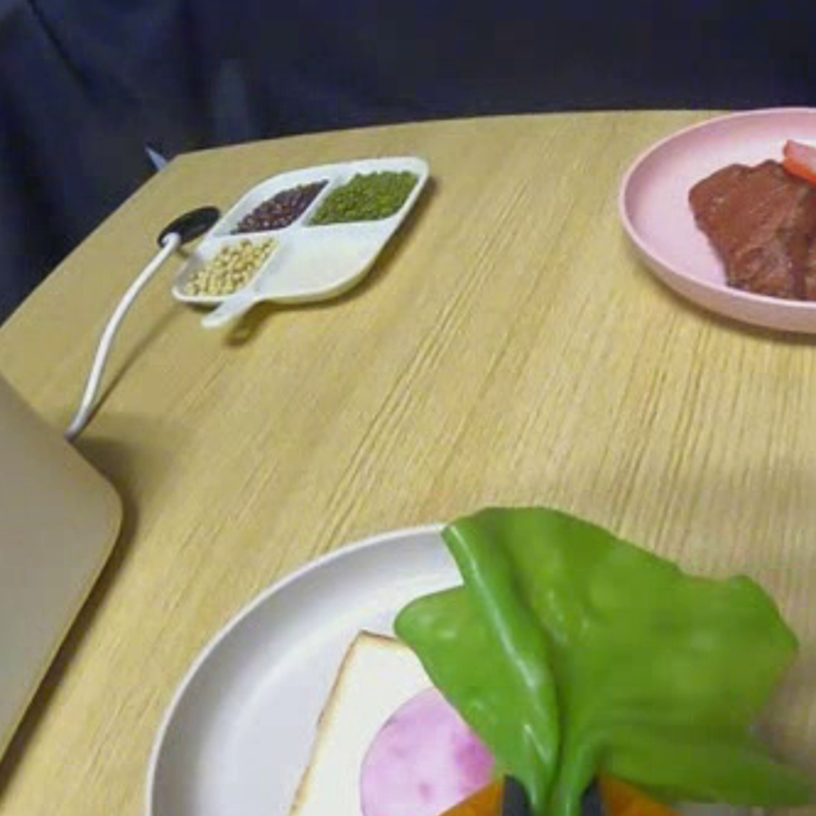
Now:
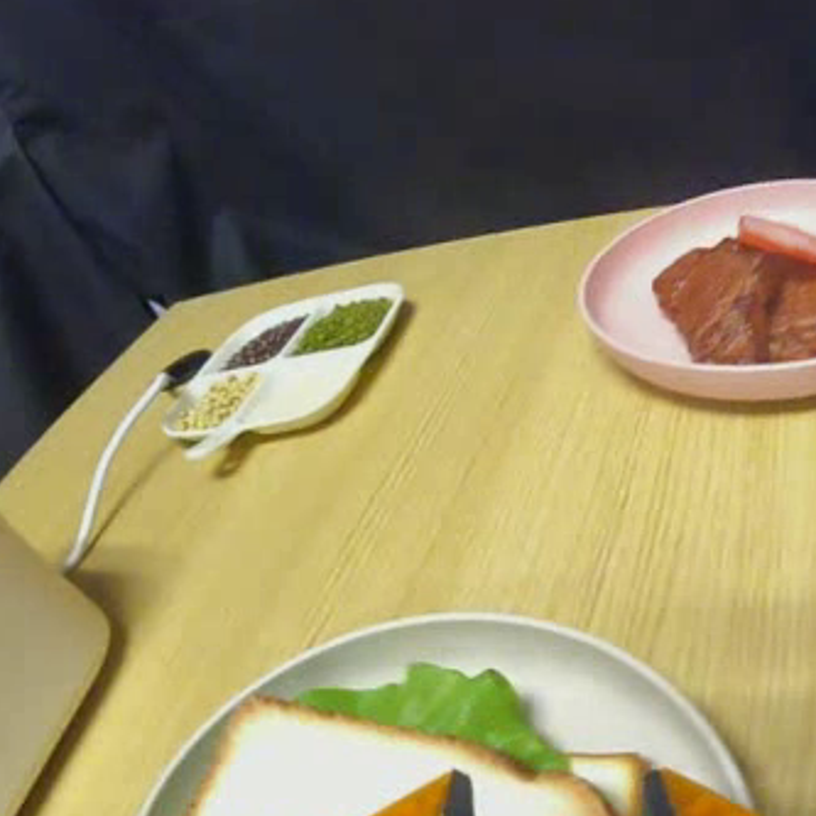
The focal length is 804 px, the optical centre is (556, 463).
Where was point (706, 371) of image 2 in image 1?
[741, 296]
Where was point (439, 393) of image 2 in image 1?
[466, 279]
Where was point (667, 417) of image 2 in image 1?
[697, 333]
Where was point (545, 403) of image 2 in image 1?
[574, 302]
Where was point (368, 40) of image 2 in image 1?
out of view
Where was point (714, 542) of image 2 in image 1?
[737, 467]
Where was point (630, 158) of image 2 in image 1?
[669, 56]
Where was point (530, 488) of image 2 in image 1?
[558, 392]
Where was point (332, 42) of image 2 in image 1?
out of view
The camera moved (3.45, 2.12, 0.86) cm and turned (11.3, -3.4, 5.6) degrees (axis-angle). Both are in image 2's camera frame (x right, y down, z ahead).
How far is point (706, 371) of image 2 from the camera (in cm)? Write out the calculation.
In image 1: (741, 296)
Lens distortion: too large to triangulate
Estimated depth ≈ 34.5 cm
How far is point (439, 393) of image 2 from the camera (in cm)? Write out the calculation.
In image 1: (466, 279)
Lens distortion: too large to triangulate
Estimated depth ≈ 45.4 cm
